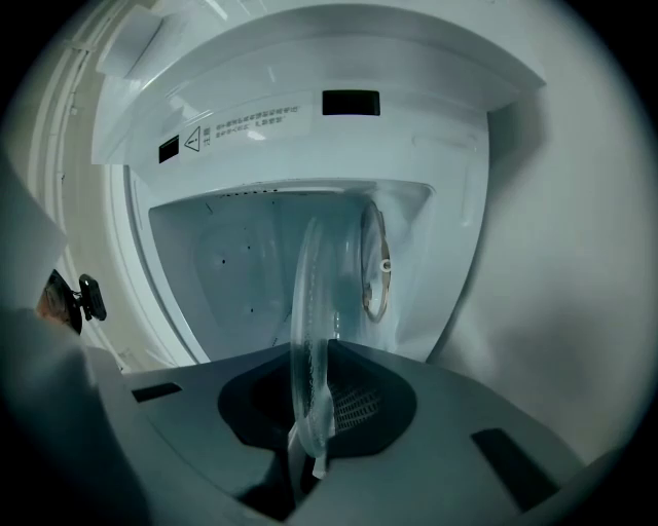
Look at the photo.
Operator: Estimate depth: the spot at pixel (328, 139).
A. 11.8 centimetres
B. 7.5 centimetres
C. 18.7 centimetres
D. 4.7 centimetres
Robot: D.
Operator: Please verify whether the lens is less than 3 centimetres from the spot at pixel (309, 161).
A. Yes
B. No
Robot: B.
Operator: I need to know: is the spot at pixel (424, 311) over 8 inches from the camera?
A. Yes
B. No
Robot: B.
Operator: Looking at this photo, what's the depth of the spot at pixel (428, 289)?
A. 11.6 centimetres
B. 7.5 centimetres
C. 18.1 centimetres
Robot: B.
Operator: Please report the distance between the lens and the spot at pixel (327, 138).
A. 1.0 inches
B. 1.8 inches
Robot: B.
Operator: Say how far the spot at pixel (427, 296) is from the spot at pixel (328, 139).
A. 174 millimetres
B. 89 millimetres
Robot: B.
